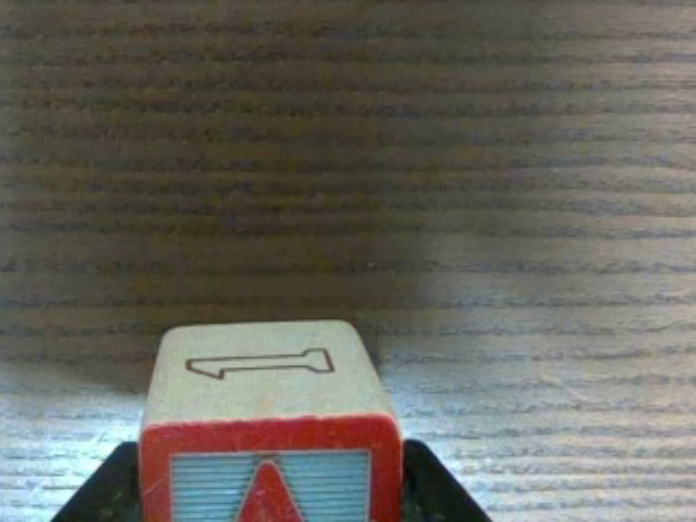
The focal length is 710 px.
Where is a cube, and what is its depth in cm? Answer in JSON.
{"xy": [268, 427], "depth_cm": 7.8}
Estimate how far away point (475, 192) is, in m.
0.10
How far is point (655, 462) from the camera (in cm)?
11.7
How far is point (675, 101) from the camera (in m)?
0.10
